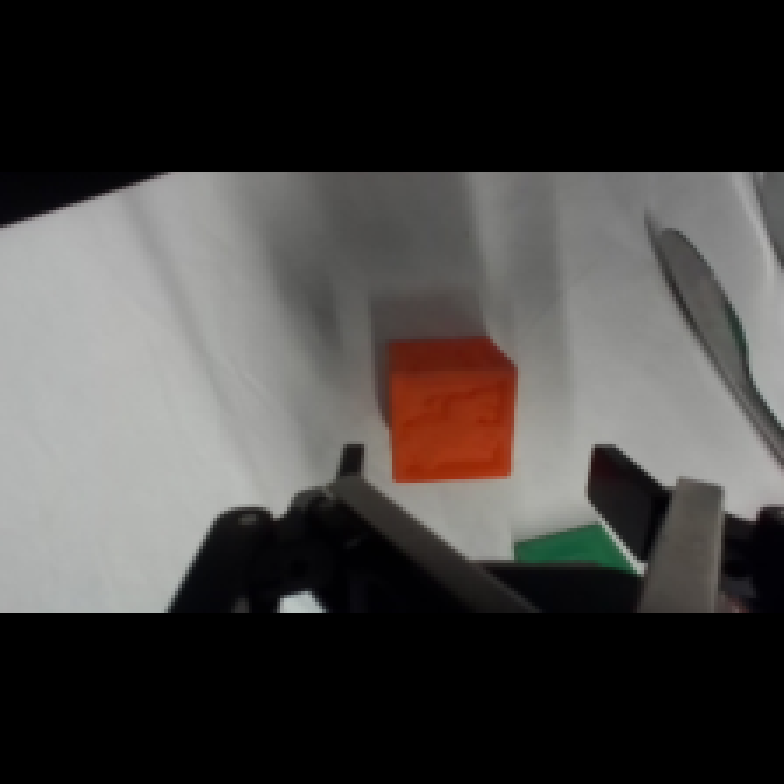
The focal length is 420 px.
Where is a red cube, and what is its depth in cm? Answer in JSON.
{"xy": [449, 407], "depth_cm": 18.8}
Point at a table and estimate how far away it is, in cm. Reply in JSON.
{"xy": [211, 351], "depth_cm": 22.6}
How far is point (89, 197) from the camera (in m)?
0.199
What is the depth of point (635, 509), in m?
0.122
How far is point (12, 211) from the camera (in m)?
0.199
